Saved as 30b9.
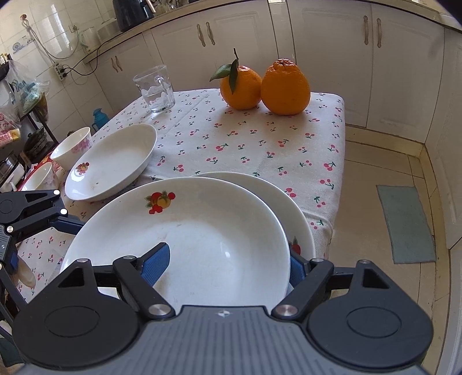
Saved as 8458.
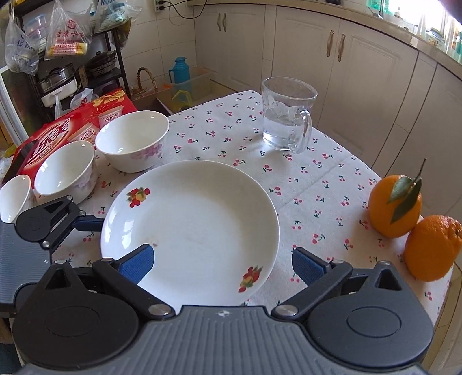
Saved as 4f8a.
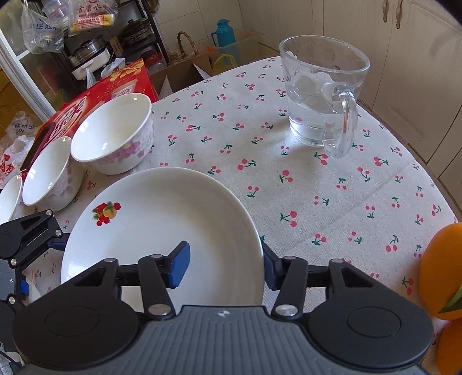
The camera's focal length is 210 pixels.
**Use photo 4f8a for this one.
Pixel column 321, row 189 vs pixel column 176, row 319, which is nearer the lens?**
pixel column 176, row 319

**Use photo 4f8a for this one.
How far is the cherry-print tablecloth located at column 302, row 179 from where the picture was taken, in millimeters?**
194

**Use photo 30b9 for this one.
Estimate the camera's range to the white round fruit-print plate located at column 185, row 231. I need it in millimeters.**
172

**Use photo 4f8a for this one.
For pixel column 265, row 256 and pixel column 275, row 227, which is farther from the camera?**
pixel column 275, row 227

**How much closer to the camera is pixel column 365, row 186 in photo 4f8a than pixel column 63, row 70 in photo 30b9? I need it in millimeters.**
984

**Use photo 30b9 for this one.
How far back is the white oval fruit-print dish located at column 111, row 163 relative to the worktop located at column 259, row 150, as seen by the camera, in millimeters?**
79

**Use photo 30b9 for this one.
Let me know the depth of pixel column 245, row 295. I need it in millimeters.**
126

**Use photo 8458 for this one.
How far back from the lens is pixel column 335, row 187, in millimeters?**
281

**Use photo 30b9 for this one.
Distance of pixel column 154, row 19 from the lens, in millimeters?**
889

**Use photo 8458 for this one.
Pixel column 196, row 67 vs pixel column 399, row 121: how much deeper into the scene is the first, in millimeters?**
971

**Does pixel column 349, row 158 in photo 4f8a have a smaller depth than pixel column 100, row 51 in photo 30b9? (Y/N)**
Y

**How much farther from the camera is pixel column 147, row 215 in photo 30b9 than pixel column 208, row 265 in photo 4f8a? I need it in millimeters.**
37

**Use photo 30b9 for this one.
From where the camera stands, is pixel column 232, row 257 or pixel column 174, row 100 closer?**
pixel column 232, row 257

